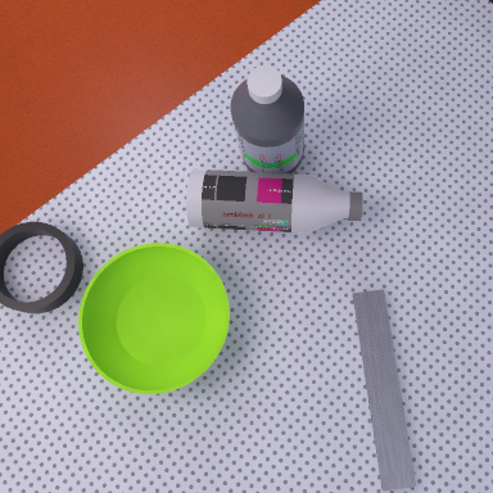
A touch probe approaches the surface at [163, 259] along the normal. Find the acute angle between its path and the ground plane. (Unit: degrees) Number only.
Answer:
42
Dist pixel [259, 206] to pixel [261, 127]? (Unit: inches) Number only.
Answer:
3.2
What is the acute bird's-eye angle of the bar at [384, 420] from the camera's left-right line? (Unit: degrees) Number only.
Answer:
84
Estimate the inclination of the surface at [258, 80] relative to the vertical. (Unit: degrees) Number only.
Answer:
90
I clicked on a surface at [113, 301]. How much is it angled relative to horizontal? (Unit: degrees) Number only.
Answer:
39
